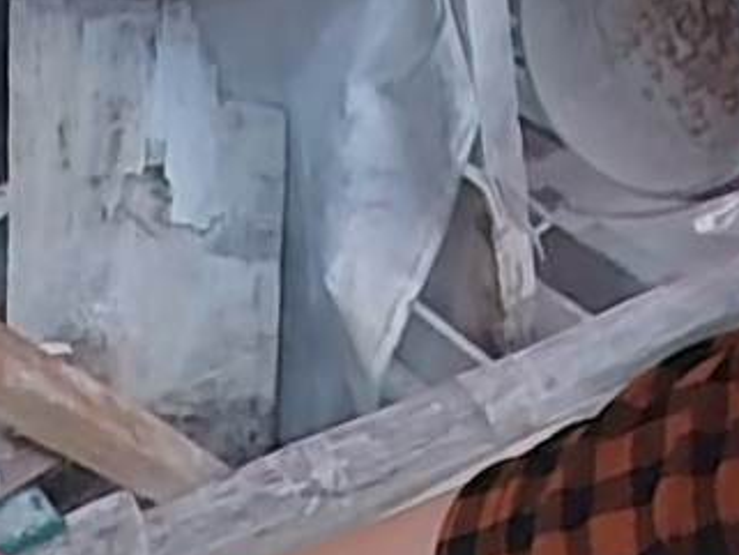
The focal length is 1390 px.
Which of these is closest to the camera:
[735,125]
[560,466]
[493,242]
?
[560,466]

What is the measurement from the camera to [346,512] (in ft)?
3.959

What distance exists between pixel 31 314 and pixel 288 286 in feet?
0.945

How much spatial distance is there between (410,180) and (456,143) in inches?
2.40

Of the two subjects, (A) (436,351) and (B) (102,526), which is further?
(A) (436,351)

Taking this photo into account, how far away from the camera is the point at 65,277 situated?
1507 mm

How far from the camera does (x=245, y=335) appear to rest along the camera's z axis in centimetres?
153.3

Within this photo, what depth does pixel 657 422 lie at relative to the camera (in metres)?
0.290

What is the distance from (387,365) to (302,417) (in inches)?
8.38

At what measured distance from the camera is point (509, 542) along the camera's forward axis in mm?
297

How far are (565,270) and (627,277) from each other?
113mm

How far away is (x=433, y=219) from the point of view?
1.352 m

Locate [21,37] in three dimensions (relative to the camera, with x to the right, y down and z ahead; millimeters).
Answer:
(-370, -256, 1446)

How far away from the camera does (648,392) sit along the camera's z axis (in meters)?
0.299

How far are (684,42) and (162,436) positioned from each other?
0.593 m

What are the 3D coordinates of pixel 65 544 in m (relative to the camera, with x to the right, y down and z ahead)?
(-0.205, 0.181, 0.929)

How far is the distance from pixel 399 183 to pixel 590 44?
0.763 feet

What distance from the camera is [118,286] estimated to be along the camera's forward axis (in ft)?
4.968

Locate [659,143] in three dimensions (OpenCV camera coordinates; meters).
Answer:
(0.274, -0.128, 1.363)

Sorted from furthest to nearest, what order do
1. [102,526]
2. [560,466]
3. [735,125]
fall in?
[735,125] → [102,526] → [560,466]

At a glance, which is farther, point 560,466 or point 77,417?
point 77,417

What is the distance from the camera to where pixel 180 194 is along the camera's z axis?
1507 mm
